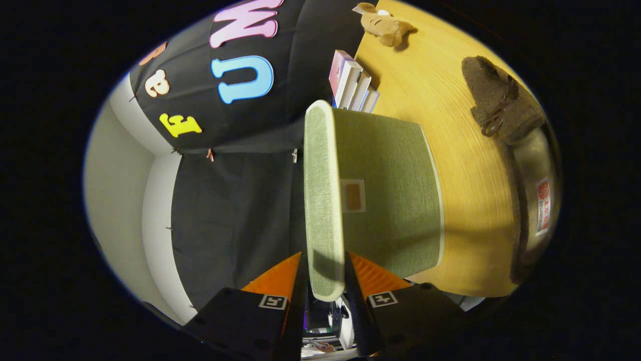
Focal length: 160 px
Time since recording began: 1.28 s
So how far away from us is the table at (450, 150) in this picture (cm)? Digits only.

18

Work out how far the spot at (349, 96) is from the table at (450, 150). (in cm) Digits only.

30

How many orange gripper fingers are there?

There are two orange gripper fingers.

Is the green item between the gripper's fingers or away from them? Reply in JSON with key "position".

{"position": "between the fingers"}

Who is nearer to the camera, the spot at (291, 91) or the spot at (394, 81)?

spot at (394, 81)

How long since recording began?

1.28 s

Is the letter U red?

No, the letter U is blue.

